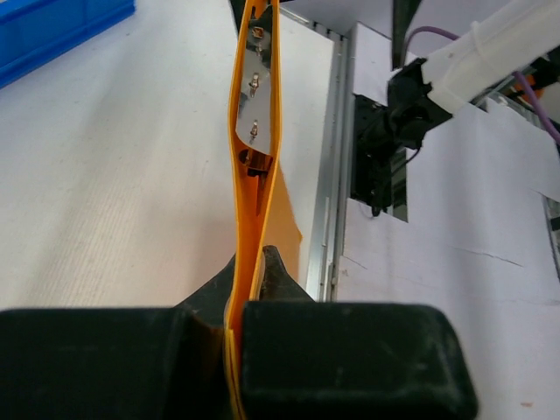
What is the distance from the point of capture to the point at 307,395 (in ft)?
0.10

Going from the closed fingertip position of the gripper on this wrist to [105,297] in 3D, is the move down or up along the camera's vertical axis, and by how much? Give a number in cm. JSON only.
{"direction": "down", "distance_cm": 6.3}

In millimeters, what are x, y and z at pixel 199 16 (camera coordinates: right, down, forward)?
(-111, -294, 507)

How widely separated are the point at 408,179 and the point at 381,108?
13.4 centimetres

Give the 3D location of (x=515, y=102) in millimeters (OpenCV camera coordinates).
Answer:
(602, -274, 843)

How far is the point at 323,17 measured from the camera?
0.66 metres

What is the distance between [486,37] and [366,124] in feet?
0.72

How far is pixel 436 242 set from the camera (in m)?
0.54

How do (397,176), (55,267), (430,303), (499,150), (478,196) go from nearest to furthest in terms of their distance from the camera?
(55,267) < (430,303) < (397,176) < (478,196) < (499,150)

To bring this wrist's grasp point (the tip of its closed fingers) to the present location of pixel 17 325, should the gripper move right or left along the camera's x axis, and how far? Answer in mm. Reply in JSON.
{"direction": "left", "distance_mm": 20}

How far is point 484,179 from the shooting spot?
2.172 feet

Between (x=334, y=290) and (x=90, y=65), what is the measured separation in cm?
40.3

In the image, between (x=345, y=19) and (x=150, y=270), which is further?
(x=345, y=19)

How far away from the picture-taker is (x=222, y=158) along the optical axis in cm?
43.4

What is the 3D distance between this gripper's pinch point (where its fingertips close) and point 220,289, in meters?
0.06

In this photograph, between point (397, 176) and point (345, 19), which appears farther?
point (345, 19)

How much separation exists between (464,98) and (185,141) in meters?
0.34

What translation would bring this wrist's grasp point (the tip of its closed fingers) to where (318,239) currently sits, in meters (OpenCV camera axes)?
(0.065, 0.017, 0.301)

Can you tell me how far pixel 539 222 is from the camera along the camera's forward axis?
68.8 cm

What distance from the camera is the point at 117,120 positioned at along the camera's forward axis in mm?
395

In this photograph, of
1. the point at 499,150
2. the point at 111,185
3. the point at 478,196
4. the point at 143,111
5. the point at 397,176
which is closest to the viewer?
the point at 111,185

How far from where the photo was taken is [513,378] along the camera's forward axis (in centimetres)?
50.6

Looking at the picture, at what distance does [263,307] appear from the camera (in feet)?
0.12

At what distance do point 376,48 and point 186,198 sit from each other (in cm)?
50.5

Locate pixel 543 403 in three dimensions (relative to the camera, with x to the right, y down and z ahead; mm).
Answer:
(406, 286, 513)

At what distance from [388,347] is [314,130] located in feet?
1.67
